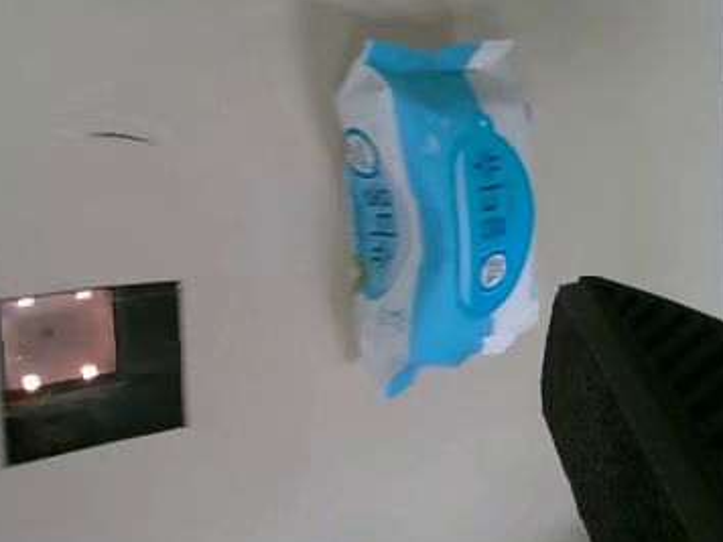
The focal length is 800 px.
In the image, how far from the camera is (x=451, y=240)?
308 millimetres

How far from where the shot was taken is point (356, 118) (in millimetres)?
314

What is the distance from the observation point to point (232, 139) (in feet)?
1.036

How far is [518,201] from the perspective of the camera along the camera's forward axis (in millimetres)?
322

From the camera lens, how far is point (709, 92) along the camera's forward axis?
1.674ft

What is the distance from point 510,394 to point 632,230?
0.130 m

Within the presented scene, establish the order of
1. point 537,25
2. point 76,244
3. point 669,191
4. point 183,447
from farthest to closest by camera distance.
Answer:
point 669,191
point 537,25
point 183,447
point 76,244

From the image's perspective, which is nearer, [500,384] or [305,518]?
[305,518]

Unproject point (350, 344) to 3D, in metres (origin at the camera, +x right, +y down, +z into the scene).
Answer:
(-0.006, 0.033, 0.362)

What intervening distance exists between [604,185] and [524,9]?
0.372ft

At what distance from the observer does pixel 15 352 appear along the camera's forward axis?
27.4cm

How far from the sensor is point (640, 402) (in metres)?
0.090

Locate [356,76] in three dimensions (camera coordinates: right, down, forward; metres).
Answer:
(-0.002, -0.077, 0.308)

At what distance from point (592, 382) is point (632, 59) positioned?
1.335 feet

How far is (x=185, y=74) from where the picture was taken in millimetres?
301

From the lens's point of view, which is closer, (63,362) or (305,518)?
(63,362)

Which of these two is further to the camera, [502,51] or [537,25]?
[537,25]

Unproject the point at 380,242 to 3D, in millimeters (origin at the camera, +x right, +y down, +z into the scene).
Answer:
(8, -12, 329)

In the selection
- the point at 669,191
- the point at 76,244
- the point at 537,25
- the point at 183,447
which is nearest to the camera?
the point at 76,244

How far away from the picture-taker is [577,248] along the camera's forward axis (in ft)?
1.471

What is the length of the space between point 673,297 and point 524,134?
0.235 metres

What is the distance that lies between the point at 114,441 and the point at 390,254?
0.131 m

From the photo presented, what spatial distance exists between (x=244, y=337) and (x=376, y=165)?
0.294 ft
